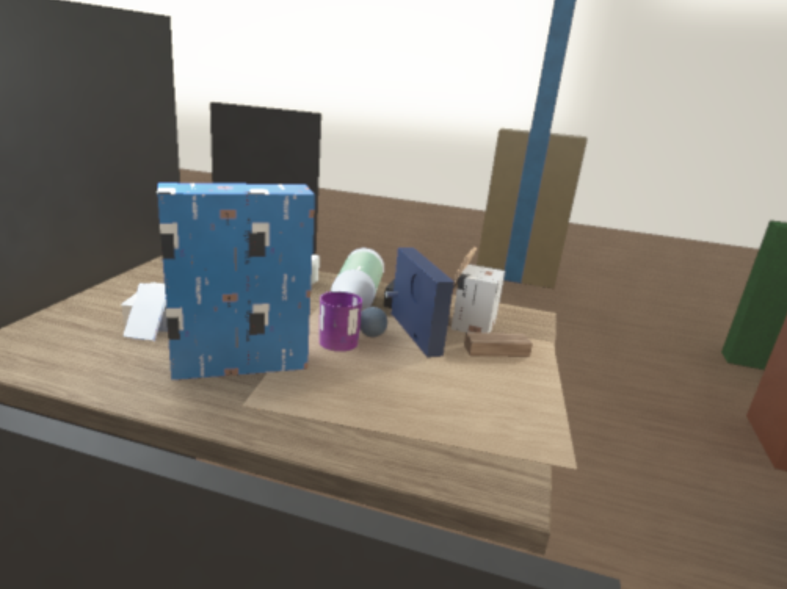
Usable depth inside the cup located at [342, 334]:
6 centimeters
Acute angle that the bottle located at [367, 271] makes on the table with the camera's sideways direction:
84°
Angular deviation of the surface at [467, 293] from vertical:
0°
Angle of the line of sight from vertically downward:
69°
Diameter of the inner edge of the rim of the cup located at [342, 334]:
5 centimeters
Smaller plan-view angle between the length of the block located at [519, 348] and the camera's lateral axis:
9°
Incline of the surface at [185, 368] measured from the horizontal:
90°
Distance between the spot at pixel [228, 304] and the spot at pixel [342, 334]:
17 centimeters
